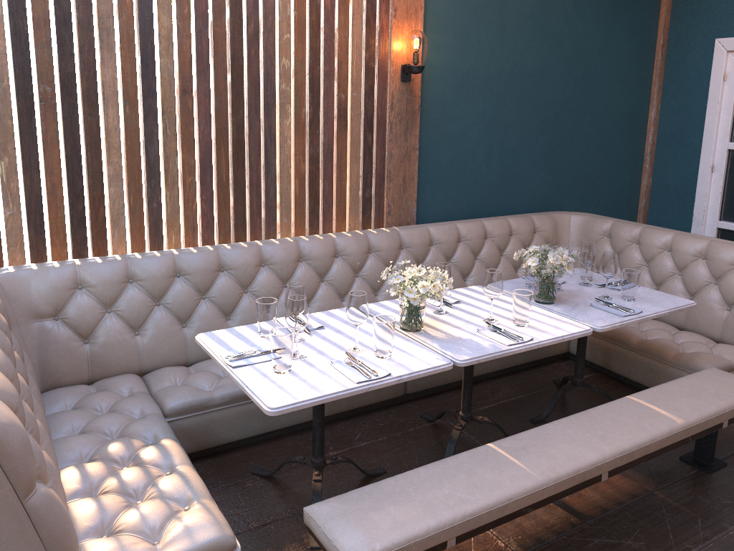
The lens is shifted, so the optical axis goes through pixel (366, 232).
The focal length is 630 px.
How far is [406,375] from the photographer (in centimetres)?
237

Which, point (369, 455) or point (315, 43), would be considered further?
point (315, 43)

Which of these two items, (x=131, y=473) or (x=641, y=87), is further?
(x=641, y=87)

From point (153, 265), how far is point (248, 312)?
569 mm

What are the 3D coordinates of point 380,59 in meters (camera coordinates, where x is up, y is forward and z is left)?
(1.09, 3.99, -0.09)

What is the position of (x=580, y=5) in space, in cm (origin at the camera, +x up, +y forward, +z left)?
(174, 487, -164)

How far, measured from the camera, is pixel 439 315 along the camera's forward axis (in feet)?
9.94

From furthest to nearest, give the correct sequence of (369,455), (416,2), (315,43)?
1. (416,2)
2. (315,43)
3. (369,455)

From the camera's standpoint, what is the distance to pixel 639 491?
281cm

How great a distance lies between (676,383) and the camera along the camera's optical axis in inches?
118

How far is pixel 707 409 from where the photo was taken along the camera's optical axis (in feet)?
9.00

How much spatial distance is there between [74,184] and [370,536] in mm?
2285

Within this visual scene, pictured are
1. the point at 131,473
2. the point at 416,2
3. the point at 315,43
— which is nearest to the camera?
the point at 131,473

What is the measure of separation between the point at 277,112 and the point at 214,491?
2071 millimetres

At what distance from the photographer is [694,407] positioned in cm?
275

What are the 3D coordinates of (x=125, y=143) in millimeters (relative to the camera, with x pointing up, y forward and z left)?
(465, 3297, 1258)

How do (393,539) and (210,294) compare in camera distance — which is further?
(210,294)

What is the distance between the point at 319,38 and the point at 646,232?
255 cm

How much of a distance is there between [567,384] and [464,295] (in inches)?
42.0

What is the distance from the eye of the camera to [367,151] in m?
4.06

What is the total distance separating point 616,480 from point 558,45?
3.21 metres

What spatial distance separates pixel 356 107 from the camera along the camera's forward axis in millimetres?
3962

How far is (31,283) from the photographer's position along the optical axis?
299 centimetres
